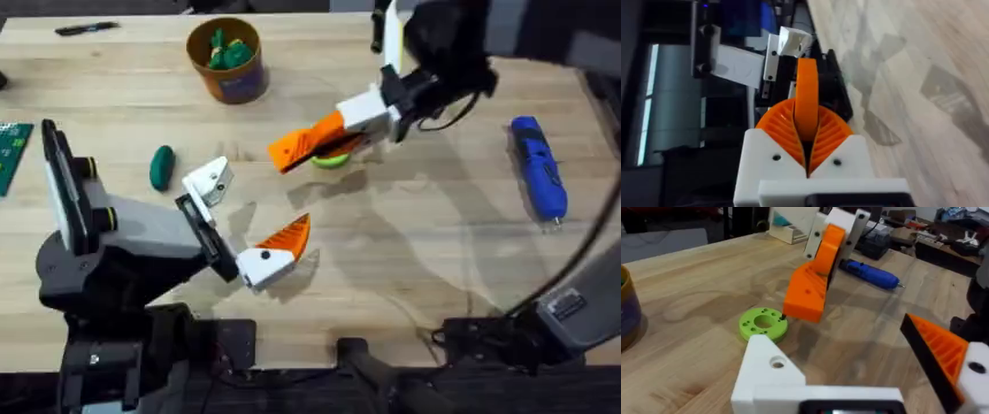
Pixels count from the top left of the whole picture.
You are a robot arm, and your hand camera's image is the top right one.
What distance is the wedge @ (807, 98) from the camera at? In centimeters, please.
Approx. 17.7 cm.
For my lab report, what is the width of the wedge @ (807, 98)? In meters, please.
Approx. 0.020 m.
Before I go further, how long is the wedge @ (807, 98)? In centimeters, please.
Approx. 7.4 cm.
